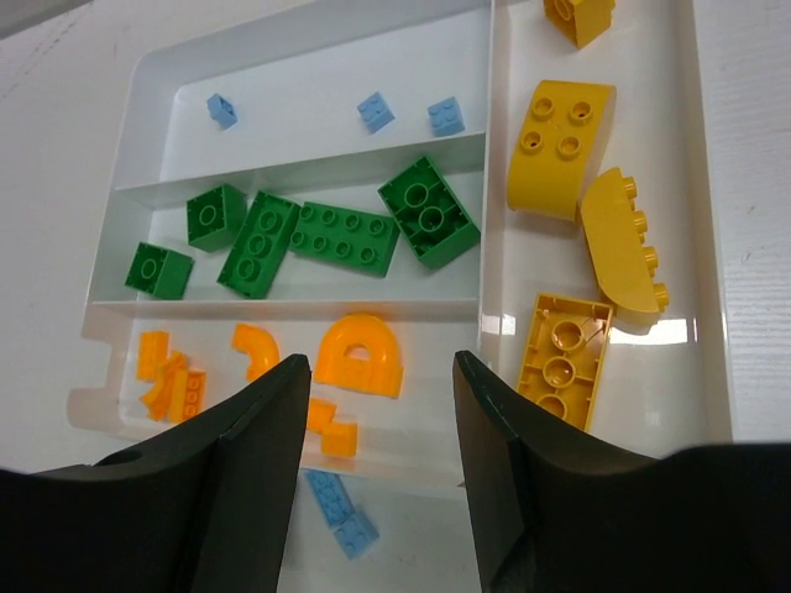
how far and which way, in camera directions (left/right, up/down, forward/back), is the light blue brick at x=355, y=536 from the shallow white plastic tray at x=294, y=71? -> right 4.9 cm / down 27.3 cm / back 9.1 cm
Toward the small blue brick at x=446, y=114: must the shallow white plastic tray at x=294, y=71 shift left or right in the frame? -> right
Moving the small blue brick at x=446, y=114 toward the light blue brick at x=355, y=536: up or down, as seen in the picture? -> down
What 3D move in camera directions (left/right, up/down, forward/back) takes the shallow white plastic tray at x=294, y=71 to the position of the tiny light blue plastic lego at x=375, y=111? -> right 5.7 cm / down 4.7 cm / back 4.8 cm
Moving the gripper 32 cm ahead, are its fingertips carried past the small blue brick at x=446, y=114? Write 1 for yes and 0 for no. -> 1
